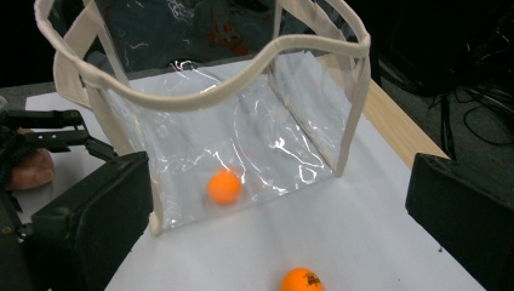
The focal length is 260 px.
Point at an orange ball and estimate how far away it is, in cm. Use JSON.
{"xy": [223, 186], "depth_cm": 30.3}
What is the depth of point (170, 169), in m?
0.347
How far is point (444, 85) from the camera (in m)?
1.389
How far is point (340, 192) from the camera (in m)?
0.343
